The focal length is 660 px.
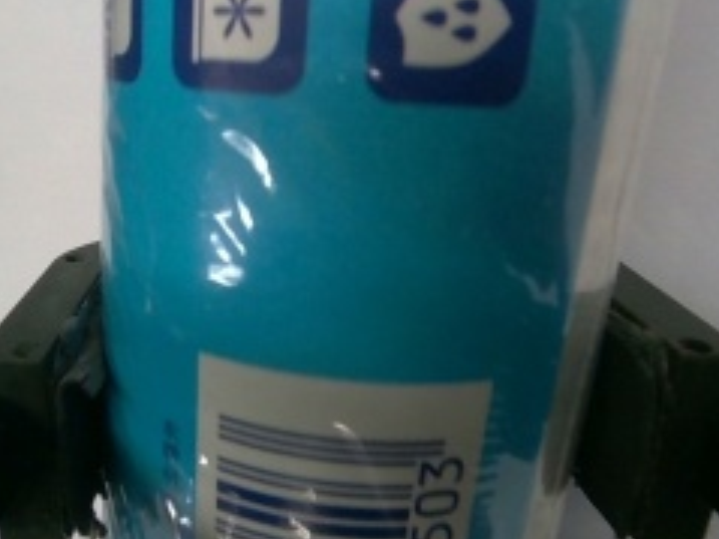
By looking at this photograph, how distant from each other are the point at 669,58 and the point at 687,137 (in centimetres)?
1.6

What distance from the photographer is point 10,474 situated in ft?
0.225

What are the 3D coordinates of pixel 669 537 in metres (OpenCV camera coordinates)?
(0.036, 0.031, 0.083)

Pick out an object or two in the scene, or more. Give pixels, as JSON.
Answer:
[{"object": "blue film-wrapped roll", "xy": [356, 230]}]

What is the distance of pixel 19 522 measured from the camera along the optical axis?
0.232 feet

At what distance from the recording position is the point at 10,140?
0.212m

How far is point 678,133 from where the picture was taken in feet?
0.444

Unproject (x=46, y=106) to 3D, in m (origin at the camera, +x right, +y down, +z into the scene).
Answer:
(-0.105, -0.054, 0.205)

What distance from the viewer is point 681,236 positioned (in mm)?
136

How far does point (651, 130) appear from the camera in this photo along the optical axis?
137 millimetres

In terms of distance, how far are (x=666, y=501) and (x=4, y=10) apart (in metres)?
0.240

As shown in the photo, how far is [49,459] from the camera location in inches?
2.72

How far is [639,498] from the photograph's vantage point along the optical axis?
0.266 feet
